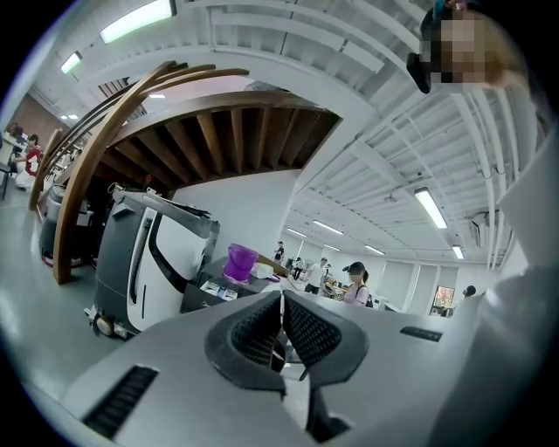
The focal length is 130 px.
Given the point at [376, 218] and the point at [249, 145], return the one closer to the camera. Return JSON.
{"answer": "point at [249, 145]"}

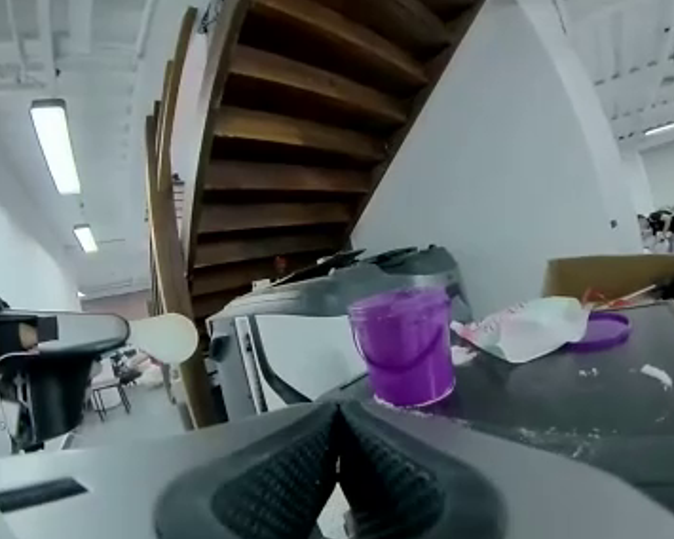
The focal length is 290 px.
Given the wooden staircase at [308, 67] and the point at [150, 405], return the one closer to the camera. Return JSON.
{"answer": "wooden staircase at [308, 67]"}

